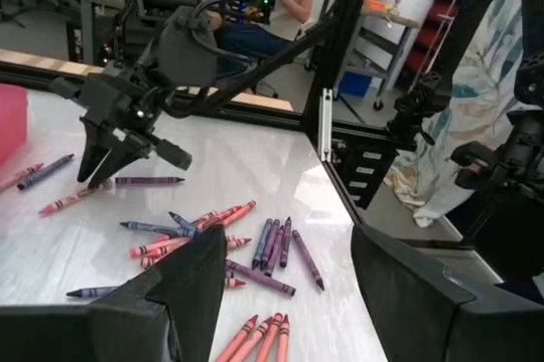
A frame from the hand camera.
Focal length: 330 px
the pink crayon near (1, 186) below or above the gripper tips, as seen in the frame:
above
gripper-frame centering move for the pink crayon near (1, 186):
31.7cm left, then 7.8cm down
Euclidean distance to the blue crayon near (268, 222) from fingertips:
33.9cm
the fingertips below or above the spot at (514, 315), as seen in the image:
above
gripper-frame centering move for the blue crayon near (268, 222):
0.3cm right, then 14.6cm down
